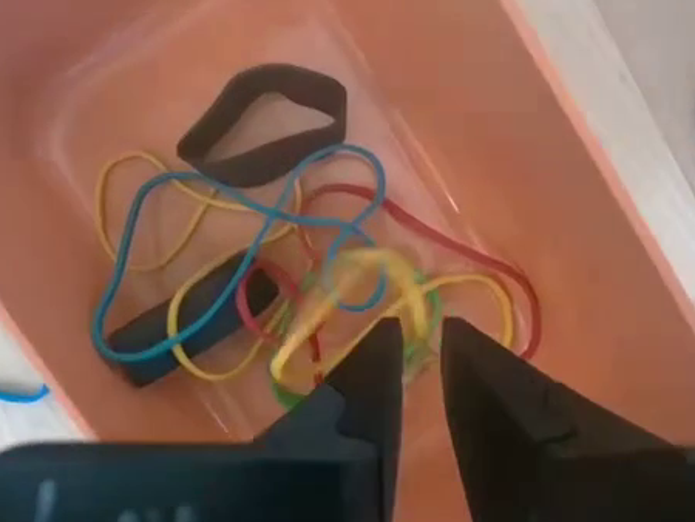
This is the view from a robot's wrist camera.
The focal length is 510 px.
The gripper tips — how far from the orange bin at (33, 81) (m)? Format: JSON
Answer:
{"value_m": 0.148}
